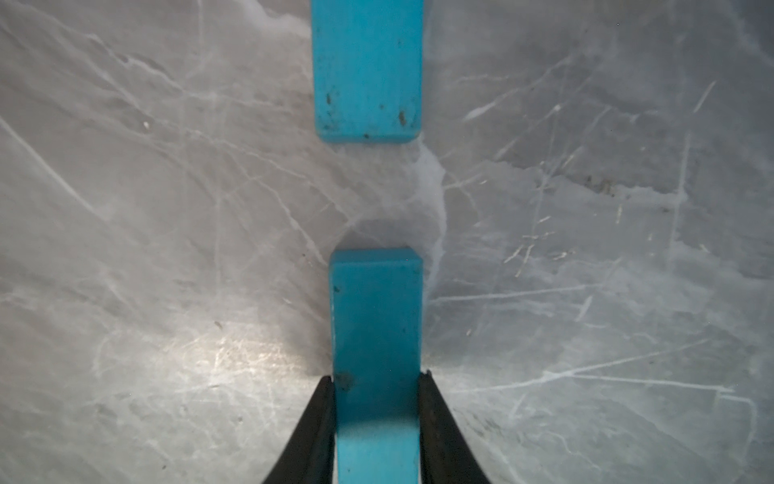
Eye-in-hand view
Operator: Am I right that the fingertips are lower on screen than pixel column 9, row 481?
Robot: No.
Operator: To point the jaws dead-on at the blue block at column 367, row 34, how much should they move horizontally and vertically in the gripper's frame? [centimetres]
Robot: 0 centimetres to the left and 10 centimetres up to line up with the blue block at column 367, row 34.
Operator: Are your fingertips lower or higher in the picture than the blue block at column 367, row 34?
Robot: The fingertips are lower in the picture.
